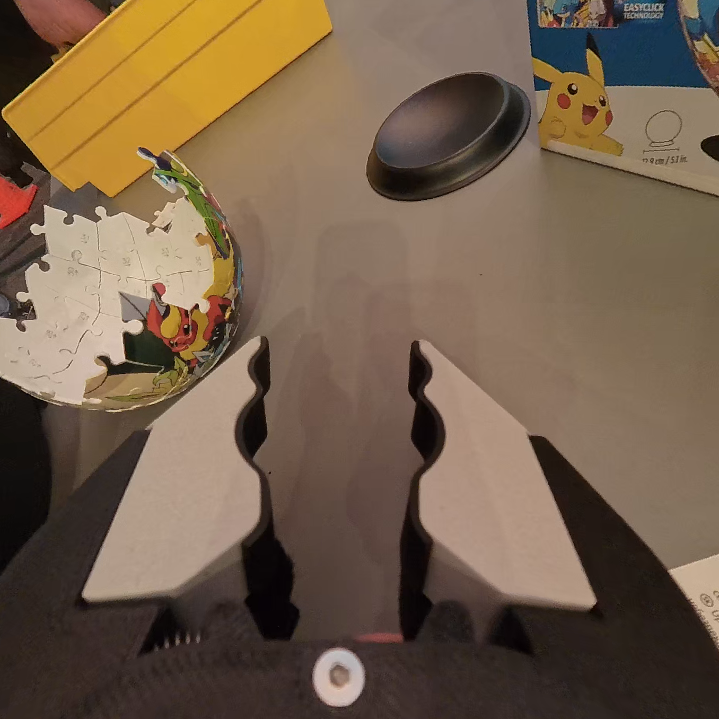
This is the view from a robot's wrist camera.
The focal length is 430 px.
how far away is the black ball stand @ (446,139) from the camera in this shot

The estimated depth of the black ball stand @ (446,139) from the camera is 23.6 cm.

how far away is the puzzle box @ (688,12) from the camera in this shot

The estimated depth of the puzzle box @ (688,12) from the camera is 13.8 cm.

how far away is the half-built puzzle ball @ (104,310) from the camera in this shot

The estimated depth of the half-built puzzle ball @ (104,310) from the camera is 24.8 cm.

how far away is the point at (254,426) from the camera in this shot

The estimated depth of the point at (254,426) from the camera is 10.3 cm.

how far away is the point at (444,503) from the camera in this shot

The estimated depth of the point at (444,503) from the camera is 7.6 cm.

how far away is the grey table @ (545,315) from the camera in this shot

The estimated depth of the grey table @ (545,315) from the camera is 17.5 cm.

